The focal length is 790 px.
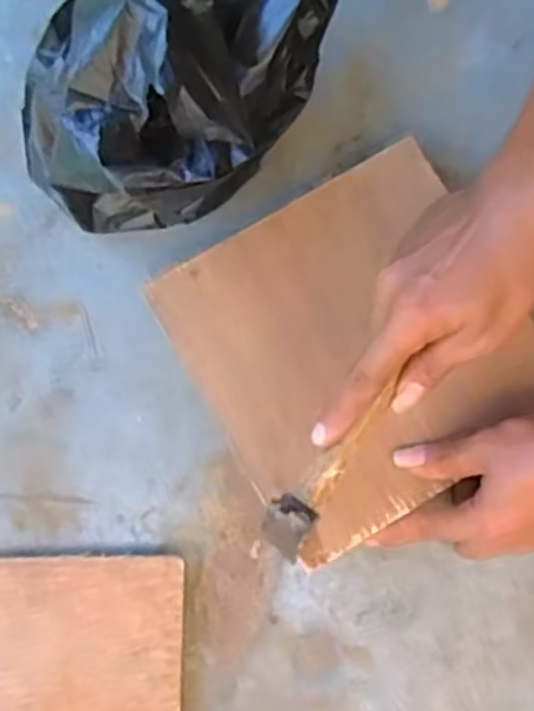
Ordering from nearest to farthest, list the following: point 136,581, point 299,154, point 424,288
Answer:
point 424,288, point 136,581, point 299,154

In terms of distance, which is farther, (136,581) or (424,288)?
(136,581)

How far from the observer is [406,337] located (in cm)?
41.6

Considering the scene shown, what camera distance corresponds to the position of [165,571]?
0.54m

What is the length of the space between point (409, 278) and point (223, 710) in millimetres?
315

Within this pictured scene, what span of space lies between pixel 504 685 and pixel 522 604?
5.3cm

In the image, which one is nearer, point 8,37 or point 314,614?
point 314,614

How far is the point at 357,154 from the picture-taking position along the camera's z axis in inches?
23.67

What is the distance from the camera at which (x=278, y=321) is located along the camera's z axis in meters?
0.54

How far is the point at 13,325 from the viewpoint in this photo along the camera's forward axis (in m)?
0.58

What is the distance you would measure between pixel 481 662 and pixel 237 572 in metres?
0.17

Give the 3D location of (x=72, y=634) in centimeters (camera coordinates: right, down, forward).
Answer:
(-12.4, 17.9, 53.8)

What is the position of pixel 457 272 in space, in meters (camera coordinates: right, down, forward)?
(0.100, -0.043, 0.405)

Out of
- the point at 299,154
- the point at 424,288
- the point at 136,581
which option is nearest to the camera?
the point at 424,288

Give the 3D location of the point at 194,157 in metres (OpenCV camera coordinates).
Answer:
(-0.046, -0.128, 0.505)

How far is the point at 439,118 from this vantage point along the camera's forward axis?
0.59 metres

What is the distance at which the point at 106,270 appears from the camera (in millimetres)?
584

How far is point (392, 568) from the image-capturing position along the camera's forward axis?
0.55 meters

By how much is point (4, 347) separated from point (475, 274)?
34.4 cm

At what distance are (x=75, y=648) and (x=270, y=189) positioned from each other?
13.50 inches

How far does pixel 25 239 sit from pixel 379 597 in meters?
0.36

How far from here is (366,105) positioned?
60.1 cm
